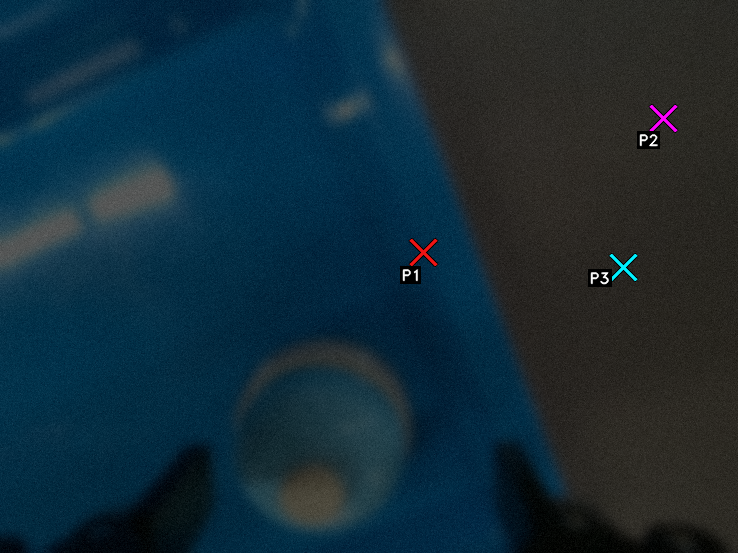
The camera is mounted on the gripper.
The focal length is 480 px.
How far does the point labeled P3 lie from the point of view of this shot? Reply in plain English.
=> The point labeled P3 sits about 0.171 m away.
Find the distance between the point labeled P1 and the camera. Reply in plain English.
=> Roughly 0.138 m.
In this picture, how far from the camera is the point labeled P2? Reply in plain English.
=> It's 0.157 m away.
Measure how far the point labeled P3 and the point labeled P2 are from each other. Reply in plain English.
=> It comes to 0.052 m.
